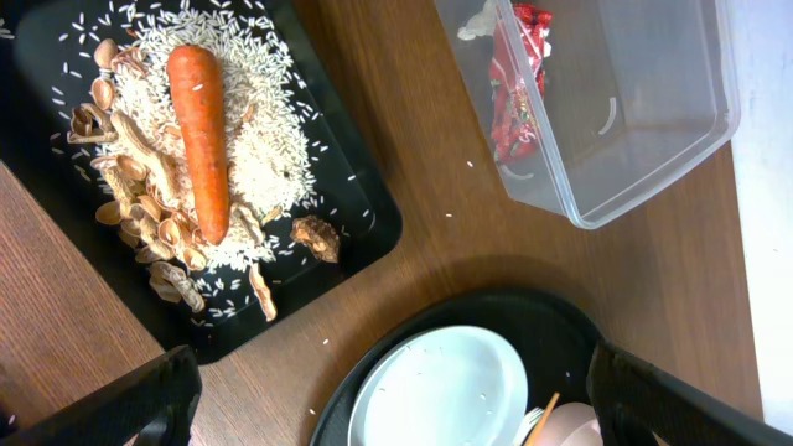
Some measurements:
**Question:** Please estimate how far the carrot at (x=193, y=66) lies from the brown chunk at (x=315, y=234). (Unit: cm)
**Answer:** About 13.7cm.

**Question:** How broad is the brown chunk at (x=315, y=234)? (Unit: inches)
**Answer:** Looks like 1.0in.

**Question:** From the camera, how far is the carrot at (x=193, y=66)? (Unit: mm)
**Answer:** The carrot at (x=193, y=66) sits about 249mm away.

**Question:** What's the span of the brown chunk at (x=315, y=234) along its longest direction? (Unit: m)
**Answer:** I make the brown chunk at (x=315, y=234) about 0.042m.

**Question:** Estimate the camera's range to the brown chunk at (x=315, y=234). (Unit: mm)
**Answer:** I'd say 307mm.

